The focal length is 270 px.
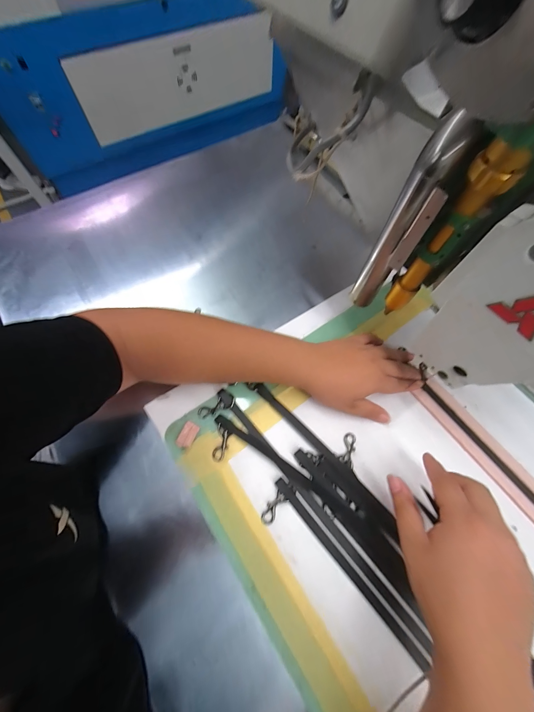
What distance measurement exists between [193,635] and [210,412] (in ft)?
0.754

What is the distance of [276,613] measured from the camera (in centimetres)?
27.9

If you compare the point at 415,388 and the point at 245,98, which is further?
the point at 245,98

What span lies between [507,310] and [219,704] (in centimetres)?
44.0

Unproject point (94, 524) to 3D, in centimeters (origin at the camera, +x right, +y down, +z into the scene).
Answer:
(-17.2, 16.8, 26.7)

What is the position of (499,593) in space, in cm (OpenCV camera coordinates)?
(16.4, 16.7, 18.8)

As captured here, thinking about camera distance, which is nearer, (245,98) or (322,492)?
(322,492)

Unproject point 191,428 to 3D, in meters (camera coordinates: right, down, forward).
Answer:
(-0.099, 0.095, 0.351)

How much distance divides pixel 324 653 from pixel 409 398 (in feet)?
0.970

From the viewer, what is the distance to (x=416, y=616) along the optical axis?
0.280 meters

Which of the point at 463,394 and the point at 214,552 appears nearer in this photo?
the point at 214,552

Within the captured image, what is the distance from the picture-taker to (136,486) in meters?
0.324

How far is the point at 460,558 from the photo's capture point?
210 mm

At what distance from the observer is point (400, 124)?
0.859 ft

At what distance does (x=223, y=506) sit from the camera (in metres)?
0.320

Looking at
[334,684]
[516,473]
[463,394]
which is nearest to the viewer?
[334,684]

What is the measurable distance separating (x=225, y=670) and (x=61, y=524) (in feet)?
0.726

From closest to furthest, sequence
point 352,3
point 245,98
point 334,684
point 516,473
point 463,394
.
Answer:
1. point 352,3
2. point 334,684
3. point 516,473
4. point 463,394
5. point 245,98

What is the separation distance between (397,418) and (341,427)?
8.1 cm

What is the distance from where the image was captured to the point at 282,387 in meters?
0.380

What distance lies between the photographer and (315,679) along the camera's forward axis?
25.6cm

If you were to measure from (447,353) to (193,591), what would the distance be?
37.1cm

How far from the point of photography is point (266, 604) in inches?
11.14
